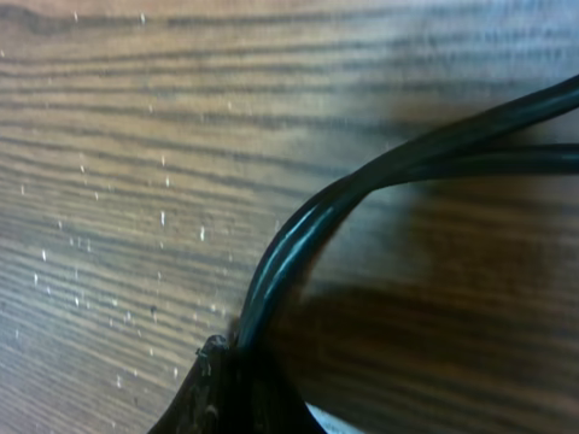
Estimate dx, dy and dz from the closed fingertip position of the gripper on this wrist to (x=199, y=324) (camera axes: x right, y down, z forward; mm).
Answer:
(-15, -5, 10)

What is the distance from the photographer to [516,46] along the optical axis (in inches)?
2.77

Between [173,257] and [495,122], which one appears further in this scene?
[173,257]

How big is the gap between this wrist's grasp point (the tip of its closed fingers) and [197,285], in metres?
0.023

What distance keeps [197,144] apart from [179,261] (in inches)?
1.25

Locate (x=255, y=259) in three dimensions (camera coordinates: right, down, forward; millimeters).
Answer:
(-9, 10, 95)

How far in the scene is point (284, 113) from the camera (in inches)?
3.40

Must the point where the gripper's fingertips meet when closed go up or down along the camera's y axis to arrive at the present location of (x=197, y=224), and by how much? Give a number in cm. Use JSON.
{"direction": "up", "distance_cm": 3.2}

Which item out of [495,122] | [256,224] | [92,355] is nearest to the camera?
[495,122]

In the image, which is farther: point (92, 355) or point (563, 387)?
point (92, 355)

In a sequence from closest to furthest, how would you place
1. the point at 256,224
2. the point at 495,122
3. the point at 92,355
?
the point at 495,122 < the point at 256,224 < the point at 92,355

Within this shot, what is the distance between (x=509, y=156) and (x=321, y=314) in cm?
4.9

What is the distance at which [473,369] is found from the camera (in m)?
0.081

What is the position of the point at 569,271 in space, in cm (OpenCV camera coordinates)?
(4.9, 1.0, 7.3)

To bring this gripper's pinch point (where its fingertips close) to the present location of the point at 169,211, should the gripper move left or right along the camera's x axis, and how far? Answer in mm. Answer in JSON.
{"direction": "left", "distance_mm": 22}

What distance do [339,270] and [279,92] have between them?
4.1cm

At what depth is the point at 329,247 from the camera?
0.087 m

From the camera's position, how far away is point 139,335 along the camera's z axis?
0.370 feet

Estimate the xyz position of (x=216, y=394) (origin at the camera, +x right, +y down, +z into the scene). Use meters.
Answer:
(-0.012, 0.030, 0.065)

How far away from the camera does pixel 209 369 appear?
76 millimetres

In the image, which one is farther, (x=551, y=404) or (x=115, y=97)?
(x=115, y=97)

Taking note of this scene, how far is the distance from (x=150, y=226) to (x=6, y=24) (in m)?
0.080

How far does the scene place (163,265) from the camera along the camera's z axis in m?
0.105

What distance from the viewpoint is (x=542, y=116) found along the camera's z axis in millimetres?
70

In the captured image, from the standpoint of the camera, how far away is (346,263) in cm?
8.7

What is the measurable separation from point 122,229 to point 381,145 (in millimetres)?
74
